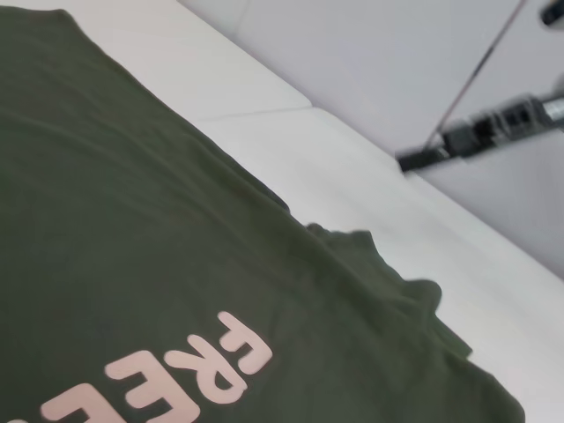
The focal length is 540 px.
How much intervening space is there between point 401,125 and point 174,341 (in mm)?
568

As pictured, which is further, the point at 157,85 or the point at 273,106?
the point at 273,106

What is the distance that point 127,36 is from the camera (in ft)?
2.310

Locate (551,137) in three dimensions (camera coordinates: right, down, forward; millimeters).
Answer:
(350, -98, 689)

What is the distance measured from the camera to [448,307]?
524 millimetres

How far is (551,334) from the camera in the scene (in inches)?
22.85

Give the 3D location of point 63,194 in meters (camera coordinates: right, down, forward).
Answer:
(-0.154, -0.015, 0.393)

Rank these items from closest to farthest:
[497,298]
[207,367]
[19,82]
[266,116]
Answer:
[207,367]
[19,82]
[497,298]
[266,116]

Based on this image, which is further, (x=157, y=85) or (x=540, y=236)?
(x=540, y=236)

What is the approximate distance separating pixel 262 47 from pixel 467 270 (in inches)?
19.54

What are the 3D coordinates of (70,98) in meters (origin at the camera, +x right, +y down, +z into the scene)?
(-0.193, -0.110, 0.508)

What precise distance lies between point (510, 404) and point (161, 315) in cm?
27.3

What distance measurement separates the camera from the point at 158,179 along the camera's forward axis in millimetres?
465

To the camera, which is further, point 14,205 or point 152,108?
point 152,108

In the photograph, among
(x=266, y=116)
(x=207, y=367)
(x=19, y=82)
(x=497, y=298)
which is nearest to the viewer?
(x=207, y=367)

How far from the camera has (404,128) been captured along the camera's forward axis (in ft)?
2.611

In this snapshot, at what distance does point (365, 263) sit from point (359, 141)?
13.28 inches

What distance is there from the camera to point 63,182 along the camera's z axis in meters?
0.403

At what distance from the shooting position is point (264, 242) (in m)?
0.463

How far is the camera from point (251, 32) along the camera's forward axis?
886 millimetres

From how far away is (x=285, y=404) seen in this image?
0.332 m

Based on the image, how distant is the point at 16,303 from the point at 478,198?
2.098 ft

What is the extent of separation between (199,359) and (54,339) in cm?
8.5
